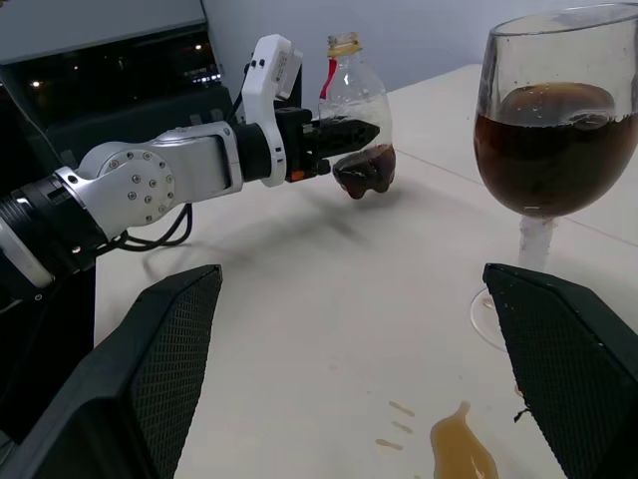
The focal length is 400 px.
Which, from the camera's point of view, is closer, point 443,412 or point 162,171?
point 443,412

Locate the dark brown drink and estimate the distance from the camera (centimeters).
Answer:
(364, 173), 38.0 centimeters

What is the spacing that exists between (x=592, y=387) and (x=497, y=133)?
0.463ft

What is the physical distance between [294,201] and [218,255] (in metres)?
0.11

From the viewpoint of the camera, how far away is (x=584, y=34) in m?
0.14

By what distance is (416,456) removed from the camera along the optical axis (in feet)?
0.65

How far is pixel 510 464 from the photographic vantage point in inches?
7.29

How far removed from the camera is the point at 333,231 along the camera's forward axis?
385 mm

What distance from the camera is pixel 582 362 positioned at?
0.07 meters

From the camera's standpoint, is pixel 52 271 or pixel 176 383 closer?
pixel 176 383

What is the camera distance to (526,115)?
167mm

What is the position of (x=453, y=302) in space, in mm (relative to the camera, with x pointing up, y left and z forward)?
(-41, -97, 278)

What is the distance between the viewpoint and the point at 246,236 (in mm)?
404

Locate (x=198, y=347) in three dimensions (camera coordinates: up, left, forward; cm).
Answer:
(-2.2, 2.5, 8.4)

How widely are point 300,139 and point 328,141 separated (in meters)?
0.03

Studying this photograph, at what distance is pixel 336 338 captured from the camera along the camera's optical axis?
27.0 cm

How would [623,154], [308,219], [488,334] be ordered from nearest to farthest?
[623,154] → [488,334] → [308,219]
